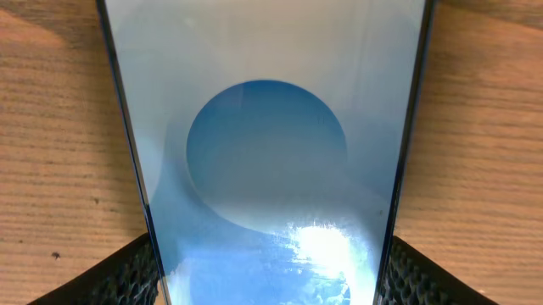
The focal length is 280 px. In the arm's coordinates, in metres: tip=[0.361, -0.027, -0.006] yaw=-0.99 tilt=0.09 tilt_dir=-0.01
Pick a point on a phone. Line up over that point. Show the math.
Phone: at (266, 85)
Where the gripper would land: (270, 250)
Gap right in the picture: about -0.002 m
Gap up in the picture: about 0.056 m
Picture right, in the arm's axes = (cos(yaw), sin(yaw)) = (cos(-0.99), sin(-0.99)) = (0.549, -0.836)
Picture up, in the arm's axes = (-sin(yaw), cos(yaw)) = (0.836, 0.549)
Move = gap right * picture right + gap up * picture up = -0.002 * (0.549, -0.836) + 0.056 * (0.836, 0.549) = (0.046, 0.032) m
Target = tip + move = (0.361, -0.027) + (0.046, 0.032) = (0.407, 0.005) m
Length of the move = sqrt(0.046^2 + 0.032^2) = 0.056 m
Lined up before the move (within 0.02 m)? 0.056 >= 0.02, so no
